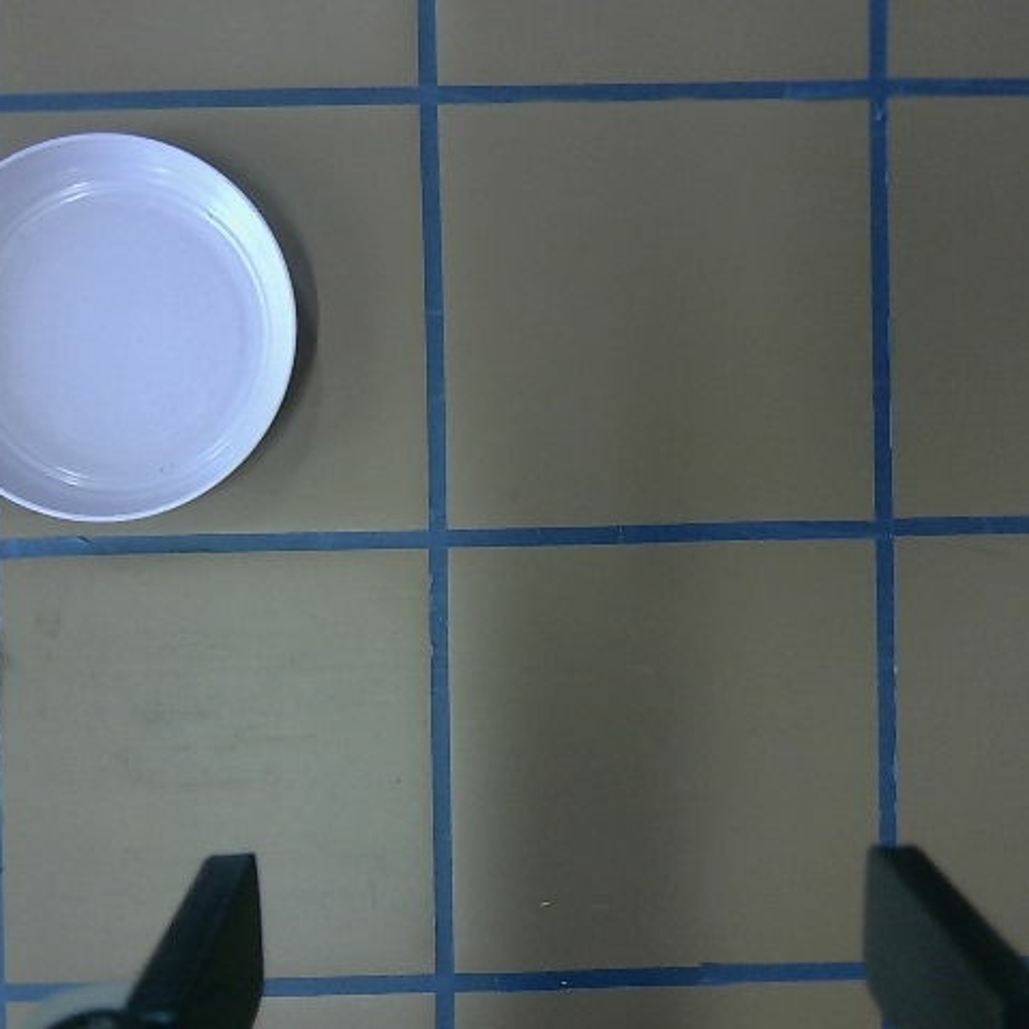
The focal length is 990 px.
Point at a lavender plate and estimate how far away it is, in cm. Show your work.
Location: (103, 326)
Edges: (101, 133), (101, 522)
Apparent span = 522 − 133 = 389 px
Actual span ≈ 19.8 cm
Distance = focal length × actual span / apparent span = 990 × 19.8 / 389 = 50.4 cm
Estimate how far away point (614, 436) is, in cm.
53.2
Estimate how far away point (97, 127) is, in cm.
53.0
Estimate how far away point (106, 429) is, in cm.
52.7
